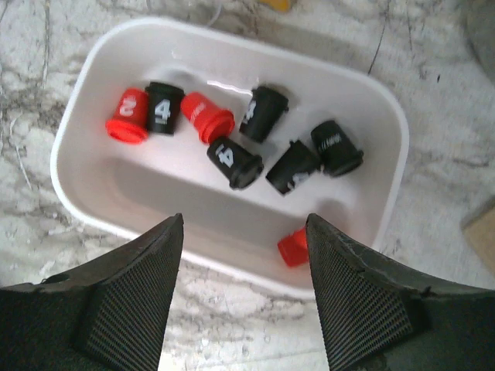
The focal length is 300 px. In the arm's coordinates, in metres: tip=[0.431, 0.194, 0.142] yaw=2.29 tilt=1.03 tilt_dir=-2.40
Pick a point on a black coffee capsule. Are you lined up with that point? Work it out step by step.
Black coffee capsule: at (241, 166)
Going straight down, the gripper lands at: (250, 228)
Gap right in the picture ≈ -0.005 m
Gap up in the picture ≈ 0.048 m
Picture right, in the arm's axes = (cos(yaw), sin(yaw)) = (cos(2.29), sin(2.29)) = (-0.659, 0.752)
Picture up, in the arm's axes = (-sin(yaw), cos(yaw)) = (-0.752, -0.659)
Move = gap right × picture right + gap up × picture up = -0.005 × (-0.659, 0.752) + 0.048 × (-0.752, -0.659) = (-0.033, -0.035) m
Target = tip + move = (0.431, 0.194) + (-0.033, -0.035) = (0.398, 0.159) m
Length of the move = √((-0.033)² + (-0.035)²) = 0.048 m
Lined up (within 0.02 m)? 0.048 ≥ 0.02, so no
